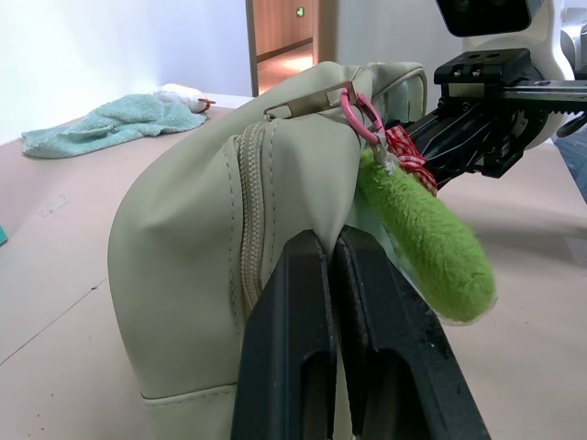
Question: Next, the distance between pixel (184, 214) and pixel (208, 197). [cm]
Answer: About 0.9 centimetres

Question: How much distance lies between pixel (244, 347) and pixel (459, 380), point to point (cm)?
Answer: About 3.5 centimetres

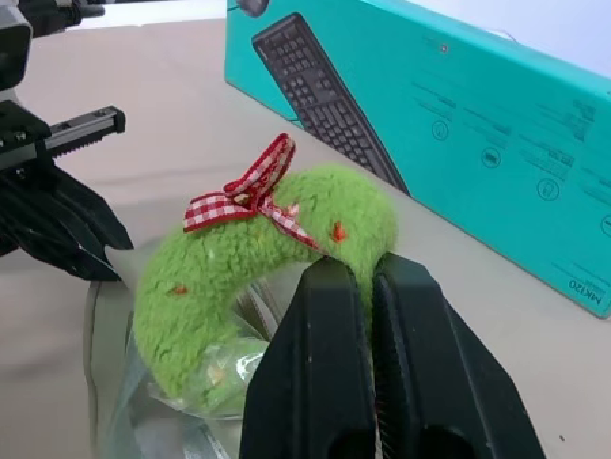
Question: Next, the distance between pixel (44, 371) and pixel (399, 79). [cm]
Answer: About 36.1 centimetres

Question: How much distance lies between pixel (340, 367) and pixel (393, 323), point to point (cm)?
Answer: About 1.2 centimetres

